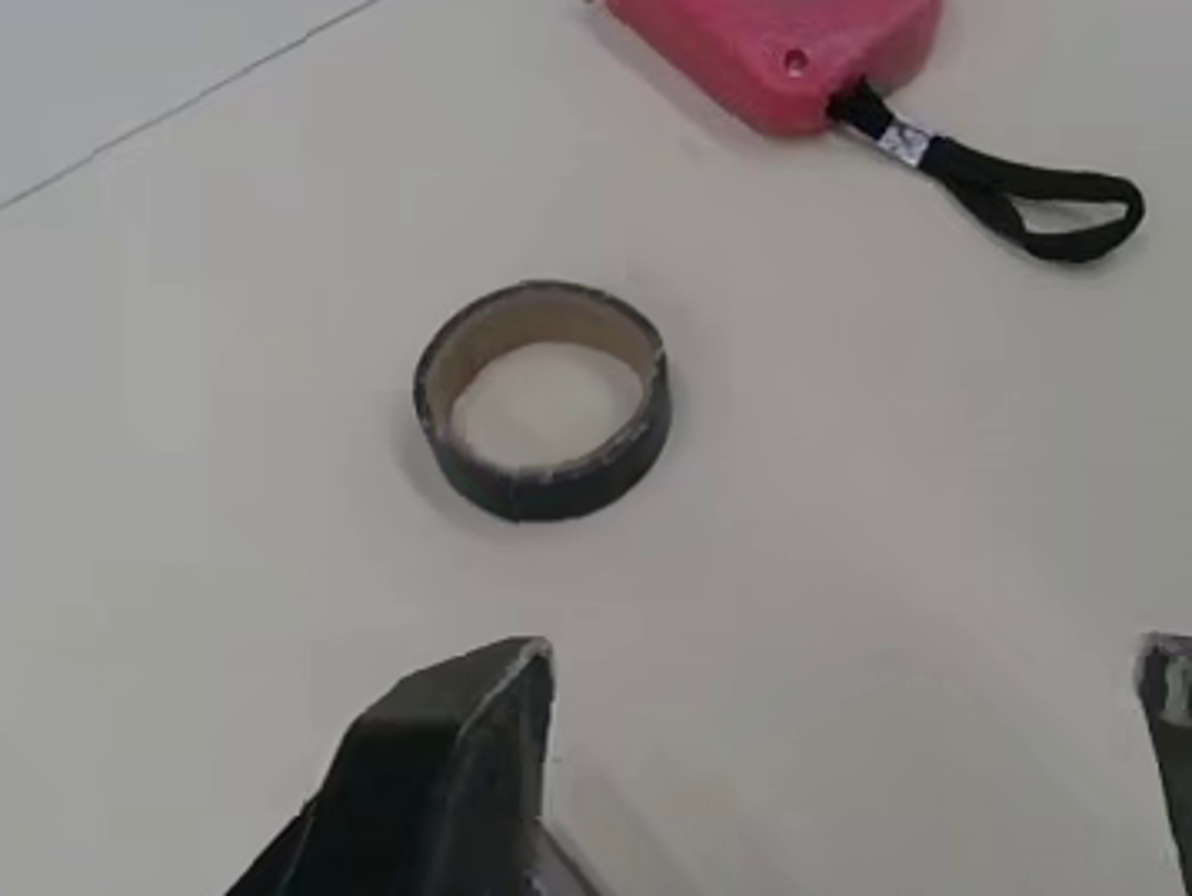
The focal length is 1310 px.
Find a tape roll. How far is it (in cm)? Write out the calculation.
Pixel: (527, 314)
Opposite edges: (438, 455), (661, 343)
Size in the image = √((661 − 438)² + (455 − 343)²) = 250 px
Real size ≈ 4.3 cm
Depth = focal length × real size ÷ size in the image = 1310 × 4.3 ÷ 250 = 22.5 cm
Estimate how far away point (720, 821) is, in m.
0.198
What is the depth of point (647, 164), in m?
0.263
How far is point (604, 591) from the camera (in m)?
0.218
